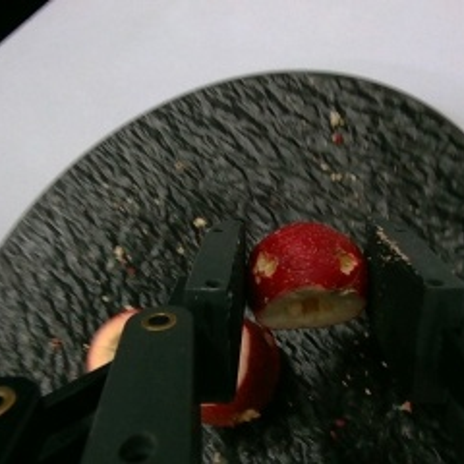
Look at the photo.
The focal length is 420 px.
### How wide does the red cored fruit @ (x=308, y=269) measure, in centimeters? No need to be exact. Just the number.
3

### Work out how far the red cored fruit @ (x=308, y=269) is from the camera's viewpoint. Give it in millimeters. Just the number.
89

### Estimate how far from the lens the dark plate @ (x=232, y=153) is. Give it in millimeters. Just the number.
183

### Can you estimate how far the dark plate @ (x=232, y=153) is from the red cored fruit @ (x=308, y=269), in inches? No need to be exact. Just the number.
4

